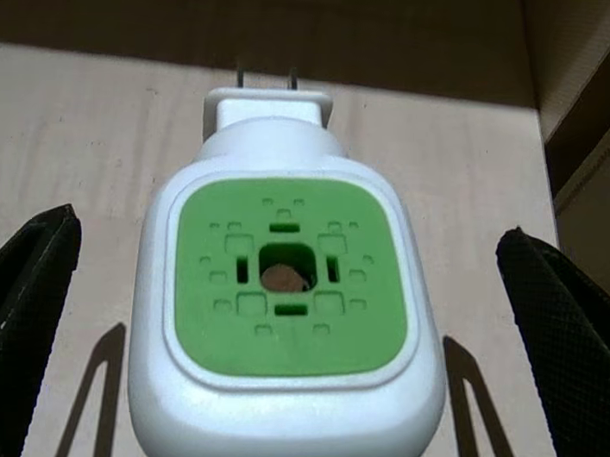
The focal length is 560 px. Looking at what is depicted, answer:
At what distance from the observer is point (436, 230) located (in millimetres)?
201

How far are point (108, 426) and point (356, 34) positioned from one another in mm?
190

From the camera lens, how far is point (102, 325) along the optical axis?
16.9 centimetres

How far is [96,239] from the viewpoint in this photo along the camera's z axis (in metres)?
0.184

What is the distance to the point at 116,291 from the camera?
0.175m

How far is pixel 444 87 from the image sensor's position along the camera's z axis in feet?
0.786

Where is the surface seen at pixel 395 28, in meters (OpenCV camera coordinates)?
(0.039, -0.088, 0.256)

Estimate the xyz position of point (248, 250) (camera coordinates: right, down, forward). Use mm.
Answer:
(-10, 4, 92)

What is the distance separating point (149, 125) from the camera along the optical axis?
213 mm

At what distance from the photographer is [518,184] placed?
21.7 centimetres

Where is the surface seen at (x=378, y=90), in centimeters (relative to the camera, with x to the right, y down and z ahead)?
(2.9, -5.6, 23.5)

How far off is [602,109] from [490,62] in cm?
5.4

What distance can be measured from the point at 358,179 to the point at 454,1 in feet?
0.660

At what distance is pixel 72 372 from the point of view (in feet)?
0.527

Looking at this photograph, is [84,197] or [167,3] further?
[167,3]

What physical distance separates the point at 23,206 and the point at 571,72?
0.663 feet

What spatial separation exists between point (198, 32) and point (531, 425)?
0.649 ft

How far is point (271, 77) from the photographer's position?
23.4 centimetres

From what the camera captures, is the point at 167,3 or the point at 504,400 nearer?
the point at 504,400

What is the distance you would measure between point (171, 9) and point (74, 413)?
0.592 ft

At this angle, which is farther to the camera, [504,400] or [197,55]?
[197,55]
